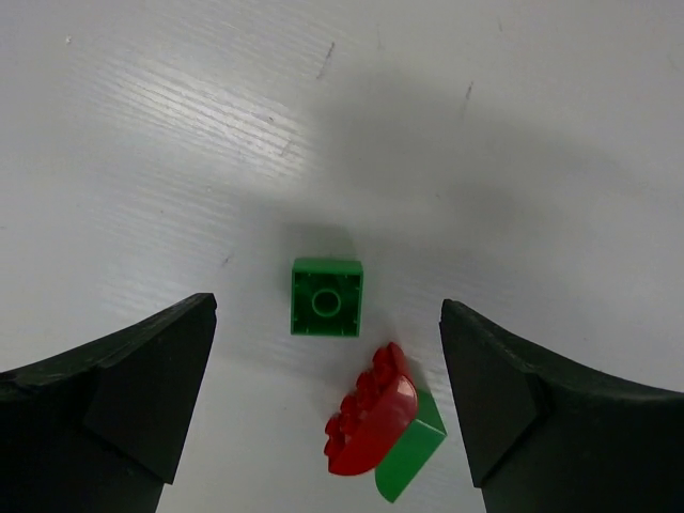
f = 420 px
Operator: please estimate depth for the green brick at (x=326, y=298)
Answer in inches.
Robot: approx. 7.6 inches
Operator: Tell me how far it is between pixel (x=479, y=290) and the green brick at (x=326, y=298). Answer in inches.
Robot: approx. 3.1 inches
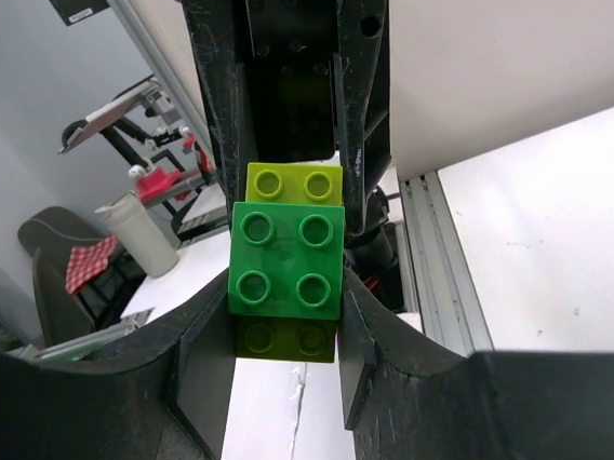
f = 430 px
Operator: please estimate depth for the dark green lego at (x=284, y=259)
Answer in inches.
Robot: approx. 4.8 inches
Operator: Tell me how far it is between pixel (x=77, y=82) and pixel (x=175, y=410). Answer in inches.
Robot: approx. 102.9 inches
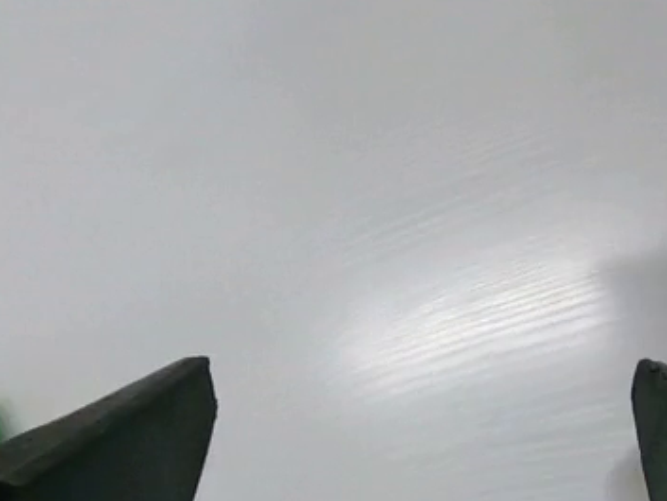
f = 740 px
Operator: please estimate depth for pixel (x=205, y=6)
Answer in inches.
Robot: approx. 15.1 inches
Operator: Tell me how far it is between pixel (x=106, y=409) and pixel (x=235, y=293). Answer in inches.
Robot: approx. 10.3 inches
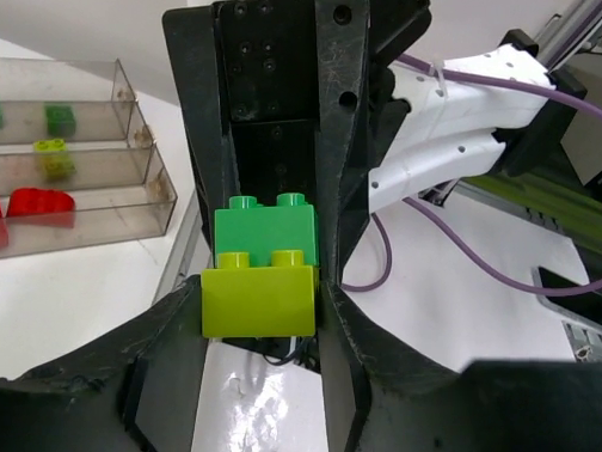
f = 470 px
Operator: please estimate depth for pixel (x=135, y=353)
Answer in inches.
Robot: approx. 3.3 inches
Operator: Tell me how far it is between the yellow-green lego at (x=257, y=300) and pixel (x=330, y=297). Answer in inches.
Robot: approx. 0.9 inches
